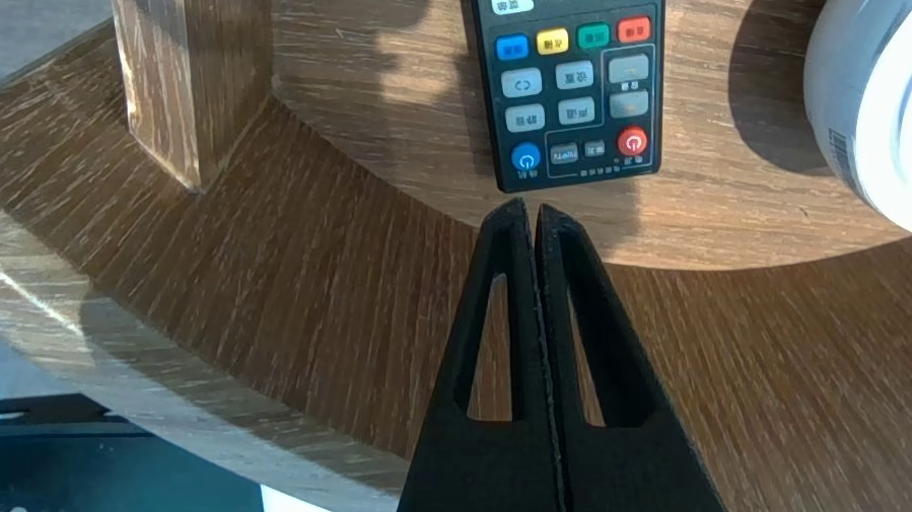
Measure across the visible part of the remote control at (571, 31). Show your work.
Physical size ~ 4.7 cm
Edge pixels: (479, 31), (662, 31)
Size in pixels = 662 - 479 = 183 px
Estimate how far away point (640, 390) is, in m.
0.09
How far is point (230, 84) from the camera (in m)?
0.15
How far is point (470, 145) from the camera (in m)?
0.20
